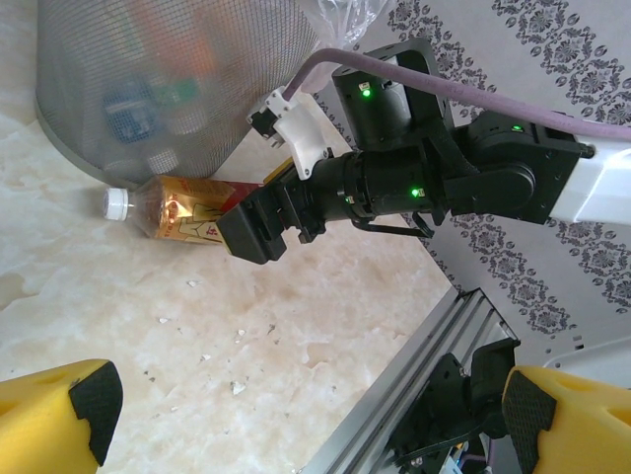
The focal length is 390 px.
<question>Identify the direction, left or right, in which the bin @ x=168, y=88 must move to be horizontally centred in the picture.</question>
<answer>Right.</answer>
<question>what sideways direction should the gold bottle move in to be centred in the image horizontally?</question>
<answer>Right.</answer>
<question>If the gripper moves 6 inches forward, will its fingertips undershoot the gold bottle? Answer yes or no.</question>
<answer>Yes.</answer>
<question>Which direction on screen, down or up, brings the bin @ x=168, y=88 to the gold bottle?</question>
<answer>Down.</answer>
